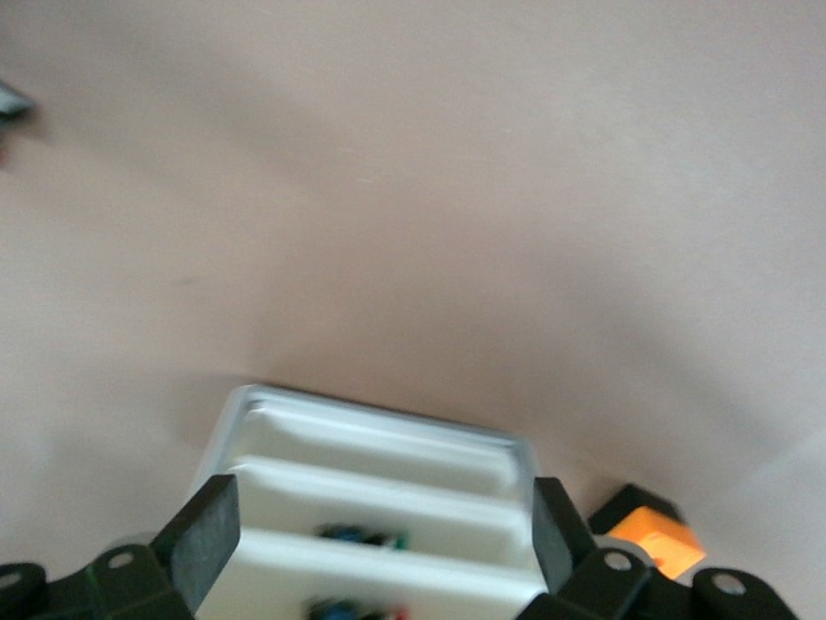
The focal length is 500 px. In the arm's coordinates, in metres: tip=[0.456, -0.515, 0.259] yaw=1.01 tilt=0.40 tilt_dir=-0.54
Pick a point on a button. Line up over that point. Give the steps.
Button: at (368, 532)
Going straight down, the gripper lands at: (399, 236)
Error right in the picture ≈ -0.033 m
Error up in the picture ≈ -0.238 m
Picture right, in the arm's axes = (cos(yaw), sin(yaw)) = (cos(1.01), sin(1.01)) = (0.532, 0.847)
Picture up, in the arm's axes = (-sin(yaw), cos(yaw)) = (-0.847, 0.532)
Move = error right · picture right + error up · picture up = -0.033 · (0.532, 0.847) + (-0.238) · (-0.847, 0.532) = (0.184, -0.155) m
Target = tip + move = (0.456, -0.515) + (0.184, -0.155) = (0.640, -0.670) m
Length of the move = √(0.184² + (-0.155)²) = 0.241 m
Already lined up (within 0.02 m)? 0.241 ≥ 0.02, so no
